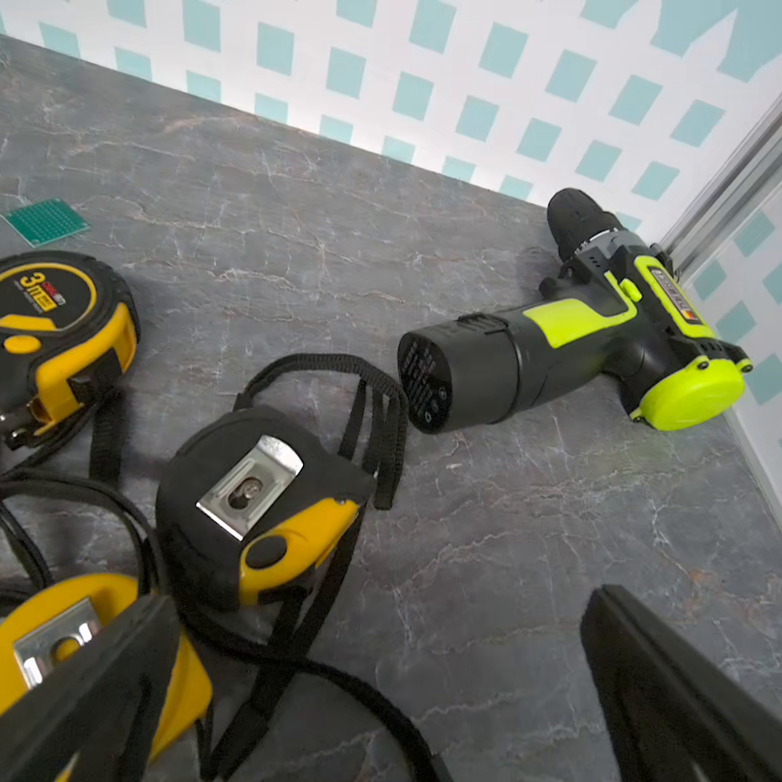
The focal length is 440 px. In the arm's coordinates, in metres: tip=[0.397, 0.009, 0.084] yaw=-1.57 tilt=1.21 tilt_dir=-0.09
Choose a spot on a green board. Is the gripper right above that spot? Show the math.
Green board: at (47, 221)
Where the gripper would land: (326, 690)
Gap right in the picture ≈ -0.174 m
Gap up in the picture ≈ 0.191 m
Picture right, in the arm's axes = (cos(yaw), sin(yaw)) = (cos(-1.57), sin(-1.57)) = (0.001, -1.000)
Picture up, in the arm's axes = (-sin(yaw), cos(yaw)) = (1.000, 0.001)
Move = gap right · picture right + gap up · picture up = -0.174 · (0.001, -1.000) + 0.191 · (1.000, 0.001) = (0.191, 0.174) m
Goal = tip + move = (0.397, 0.009) + (0.191, 0.174) = (0.588, 0.183) m
Distance to move = √(0.191² + 0.174²) = 0.258 m
Lined up (within 0.02 m)? 0.258 ≥ 0.02, so no
